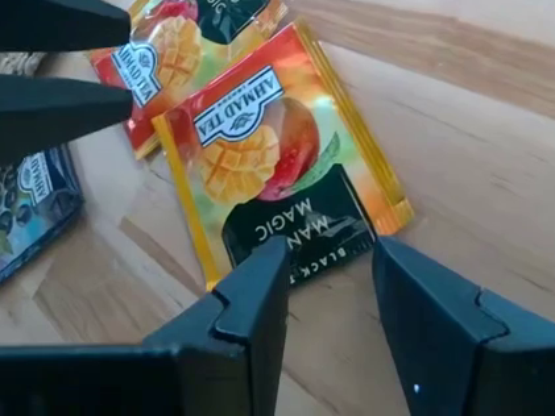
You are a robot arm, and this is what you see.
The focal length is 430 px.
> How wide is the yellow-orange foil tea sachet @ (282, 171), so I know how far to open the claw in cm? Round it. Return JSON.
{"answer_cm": 6}
